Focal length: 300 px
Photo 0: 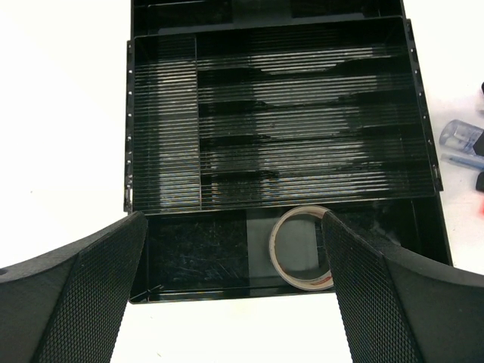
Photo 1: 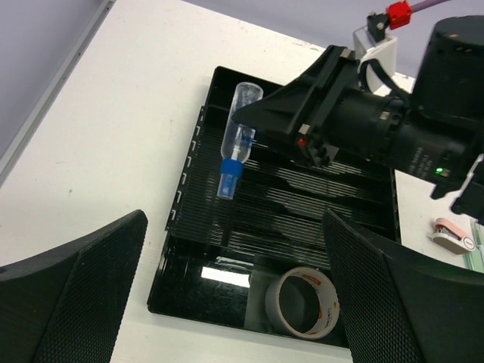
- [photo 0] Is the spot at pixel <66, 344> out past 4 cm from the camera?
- yes
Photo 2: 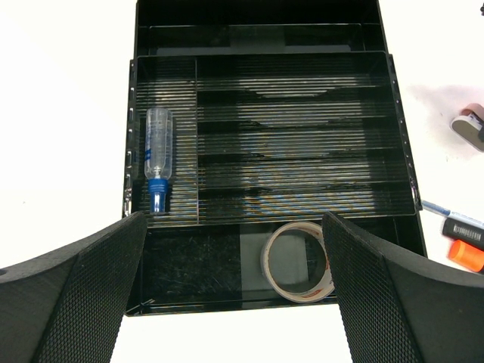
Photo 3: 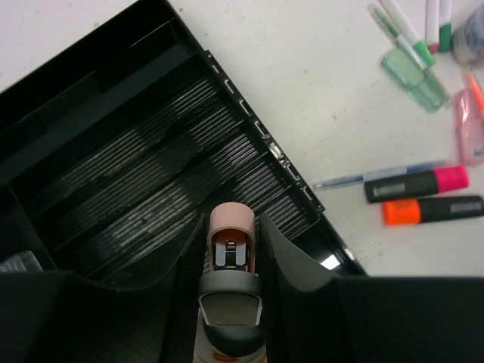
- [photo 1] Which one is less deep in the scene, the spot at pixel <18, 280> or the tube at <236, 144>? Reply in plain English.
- the spot at pixel <18, 280>
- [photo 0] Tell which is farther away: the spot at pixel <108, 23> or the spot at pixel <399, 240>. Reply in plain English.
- Looks like the spot at pixel <108, 23>.
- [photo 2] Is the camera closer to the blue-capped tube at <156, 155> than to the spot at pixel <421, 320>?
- no
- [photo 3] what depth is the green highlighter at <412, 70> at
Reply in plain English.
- It's 33.0 cm away.
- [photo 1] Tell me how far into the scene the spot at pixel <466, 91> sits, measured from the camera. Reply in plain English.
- Roughly 18.7 cm from the viewpoint.
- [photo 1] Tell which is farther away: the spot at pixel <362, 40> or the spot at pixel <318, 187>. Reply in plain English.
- It's the spot at pixel <318, 187>.
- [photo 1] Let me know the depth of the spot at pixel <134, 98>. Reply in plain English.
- 48.4 cm, roughly.
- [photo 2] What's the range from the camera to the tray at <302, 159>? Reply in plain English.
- Close to 38.0 cm.
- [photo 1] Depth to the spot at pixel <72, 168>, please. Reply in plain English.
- It's roughly 41.0 cm from the lens.
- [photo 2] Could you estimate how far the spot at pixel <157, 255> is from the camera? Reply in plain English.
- 34.8 cm from the camera.
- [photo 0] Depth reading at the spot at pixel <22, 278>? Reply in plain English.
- It's about 7.2 cm away.
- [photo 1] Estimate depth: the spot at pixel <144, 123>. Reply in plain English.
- 46.8 cm from the camera.
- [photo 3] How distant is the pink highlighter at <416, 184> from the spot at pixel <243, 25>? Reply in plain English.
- Around 27.1 cm.
